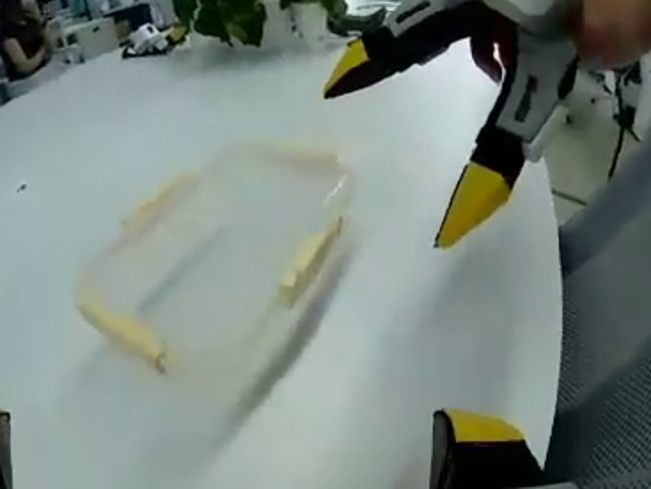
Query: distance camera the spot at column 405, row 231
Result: 31.3 centimeters.
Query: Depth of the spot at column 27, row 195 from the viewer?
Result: 35.9 centimeters.
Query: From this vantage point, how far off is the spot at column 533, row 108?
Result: 16.0 centimeters.
